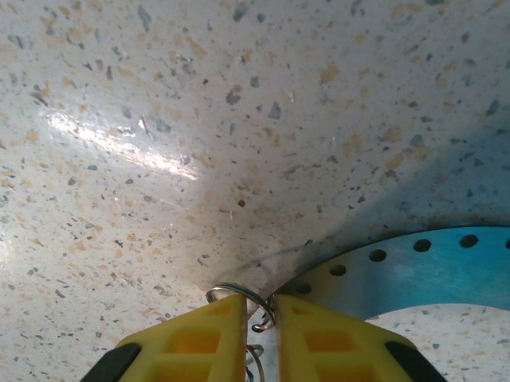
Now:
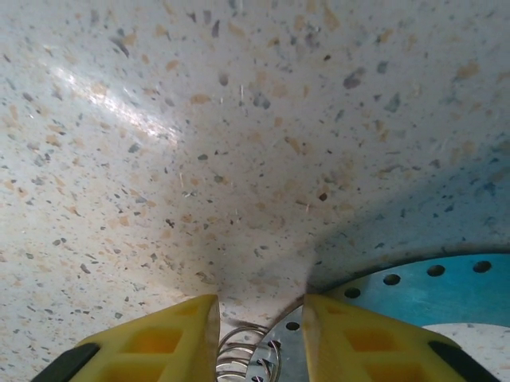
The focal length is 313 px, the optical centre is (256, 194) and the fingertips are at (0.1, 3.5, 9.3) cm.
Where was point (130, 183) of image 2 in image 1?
[77, 212]
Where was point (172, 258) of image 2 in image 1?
[129, 275]
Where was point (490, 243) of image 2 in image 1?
[412, 227]
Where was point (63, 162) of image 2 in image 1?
[19, 201]
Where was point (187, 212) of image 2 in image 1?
[130, 232]
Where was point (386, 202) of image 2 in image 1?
[300, 201]
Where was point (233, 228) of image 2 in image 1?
[174, 241]
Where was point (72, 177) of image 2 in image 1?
[29, 213]
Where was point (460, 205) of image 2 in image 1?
[370, 195]
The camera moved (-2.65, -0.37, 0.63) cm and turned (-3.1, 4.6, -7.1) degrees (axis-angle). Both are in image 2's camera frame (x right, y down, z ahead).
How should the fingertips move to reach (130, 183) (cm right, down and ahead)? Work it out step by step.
Same point in image 1: (77, 212)
Lens distortion: small
With the camera's turn undone = (77, 212) rotated by (3.1, -4.6, 7.1) degrees = (42, 171)
Parallax in x = 42 - 130 = -88 px
Pixels from centre = 42 - 256 = -214 px
Depth = (focal length * move right - pixels from centre * move ahead) / parallax = (313 * (-2.65) - (-214) * 0.63) / (-88) = (-829.45 - (-134.82)) / (-88) = -694.63 / (-88) = 7.9 cm
Right of the camera = (x - centre x) * depth / focal length = (130 - 256) * 7.9 / 313 = -3.2 cm
Down from the camera = (y - centre y) * depth / focal length = (183 - 194) * 7.9 / 313 = -0.3 cm
From the fingertips = (right, down, depth) - fingertips = (-3.2, -0.3, 7.9) - (0.1, 3.5, 9.3) = (-3.3, -3.8, -1.4) cm
Between the fingers? no
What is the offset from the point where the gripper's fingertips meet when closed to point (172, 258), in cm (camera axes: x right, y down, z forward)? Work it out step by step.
Same point in image 1: (129, 275)
Lens distortion: small
With the camera's turn undone = (129, 275) rotated by (3.1, -4.6, 7.1) degrees = (92, 242)
Parallax in x = 92 - 172 = -80 px
Pixels from centre = 92 - 256 = -164 px
Depth = (focal length * move right - pixels from centre * move ahead) / parallax = (313 * (-2.65) - (-164) * 0.63) / (-80) = (-829.45 - (-103.32)) / (-80) = -726.13 / (-80) = 9.1 cm
Right of the camera = (x - centre x) * depth / focal length = (172 - 256) * 9.1 / 313 = -2.4 cm
Down from the camera = (y - centre y) * depth / focal length = (258 - 194) * 9.1 / 313 = 1.9 cm
From the fingertips = (right, down, depth) - fingertips = (-2.4, 1.9, 9.1) - (0.1, 3.5, 9.3) = (-2.5, -1.6, -0.2) cm
Between the fingers? maybe
